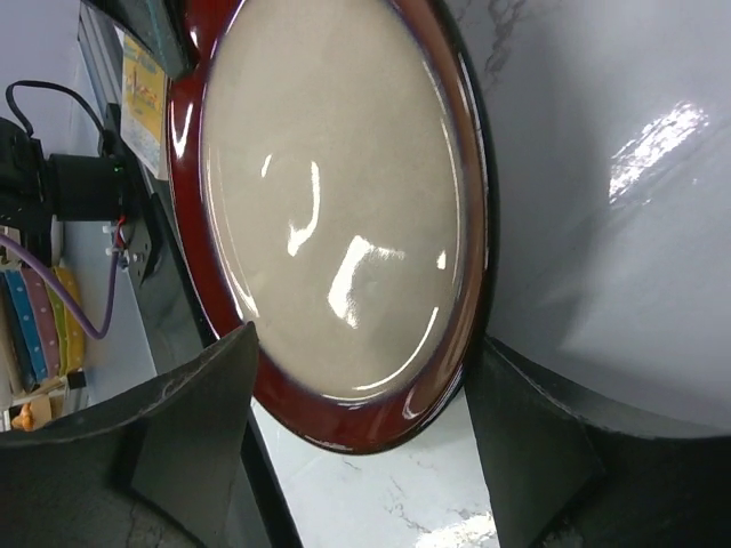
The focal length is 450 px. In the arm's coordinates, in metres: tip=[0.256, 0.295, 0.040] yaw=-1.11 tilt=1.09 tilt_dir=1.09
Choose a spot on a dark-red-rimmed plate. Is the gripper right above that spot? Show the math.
Dark-red-rimmed plate: pixel (328, 171)
Where the gripper would land: (401, 329)
Gap right in the image ≈ -0.034 m
Gap up in the image ≈ 0.060 m
Image right, in the arm's axes = (cos(yaw), sin(yaw)) = (cos(-1.11), sin(-1.11)) = (0.445, -0.896)
Image up, in the arm's axes = (-sin(yaw), cos(yaw)) = (0.896, 0.445)
Move = gap right · image right + gap up · image up = -0.034 · (0.445, -0.896) + 0.060 · (0.896, 0.445) = (0.039, 0.057) m
Goal = tip + move = (0.256, 0.295) + (0.039, 0.057) = (0.295, 0.352) m
Length of the move = √(0.039² + 0.057²) = 0.069 m
Lined up (within 0.02 m)? 0.069 ≥ 0.02, so no
